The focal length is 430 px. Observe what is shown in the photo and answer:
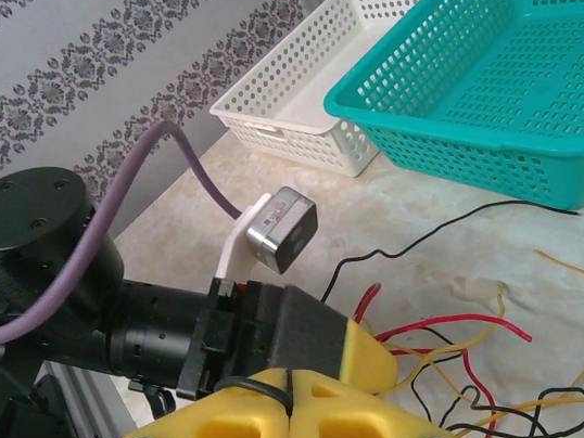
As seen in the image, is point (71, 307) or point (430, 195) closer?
point (71, 307)

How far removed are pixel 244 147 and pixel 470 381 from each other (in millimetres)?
479

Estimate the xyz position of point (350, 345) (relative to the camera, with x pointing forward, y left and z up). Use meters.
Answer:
(0.195, -0.027, -0.058)

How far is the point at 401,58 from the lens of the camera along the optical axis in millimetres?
464

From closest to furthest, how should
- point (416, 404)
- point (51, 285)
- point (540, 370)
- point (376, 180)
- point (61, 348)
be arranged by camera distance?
point (51, 285) < point (61, 348) < point (540, 370) < point (416, 404) < point (376, 180)

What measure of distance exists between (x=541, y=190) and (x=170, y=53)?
59.8 cm

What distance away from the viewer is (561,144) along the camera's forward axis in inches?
10.23

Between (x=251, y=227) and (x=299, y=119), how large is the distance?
0.43m

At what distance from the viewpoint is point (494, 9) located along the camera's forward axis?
0.52 meters

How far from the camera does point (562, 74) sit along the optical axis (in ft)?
1.46

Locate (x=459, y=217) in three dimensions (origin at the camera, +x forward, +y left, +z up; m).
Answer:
(0.391, -0.154, 0.001)

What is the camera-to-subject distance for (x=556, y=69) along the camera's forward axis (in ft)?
1.49

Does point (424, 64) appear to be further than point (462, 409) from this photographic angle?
Yes

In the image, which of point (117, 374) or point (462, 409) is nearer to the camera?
point (117, 374)

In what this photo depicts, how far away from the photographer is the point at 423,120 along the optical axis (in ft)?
1.10

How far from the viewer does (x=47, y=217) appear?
177mm

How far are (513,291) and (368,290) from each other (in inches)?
4.54

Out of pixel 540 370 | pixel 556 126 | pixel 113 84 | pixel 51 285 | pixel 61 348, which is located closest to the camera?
pixel 51 285

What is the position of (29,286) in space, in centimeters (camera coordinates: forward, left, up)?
(17.6, 11.0, -2.8)

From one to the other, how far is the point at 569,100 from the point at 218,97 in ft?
1.82

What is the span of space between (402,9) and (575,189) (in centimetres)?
46.8

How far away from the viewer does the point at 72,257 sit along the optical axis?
172mm

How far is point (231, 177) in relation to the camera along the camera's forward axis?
62.6 cm
